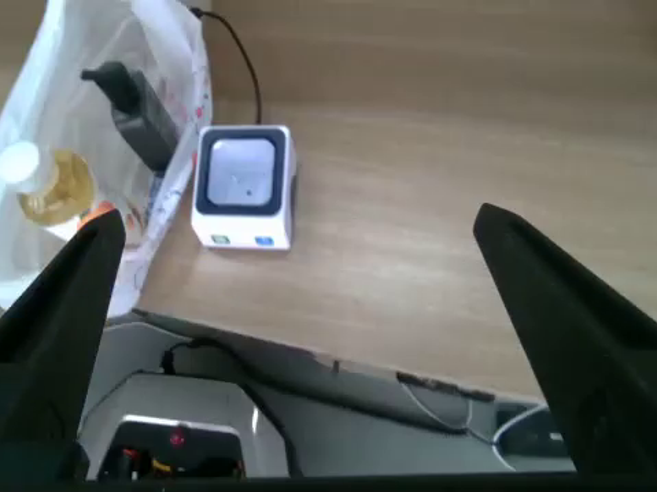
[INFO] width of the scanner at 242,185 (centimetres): 9.7
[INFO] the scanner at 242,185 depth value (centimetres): 43.6
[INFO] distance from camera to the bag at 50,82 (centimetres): 42.5
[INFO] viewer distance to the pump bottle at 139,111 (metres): 0.438
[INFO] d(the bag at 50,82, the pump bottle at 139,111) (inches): 3.4
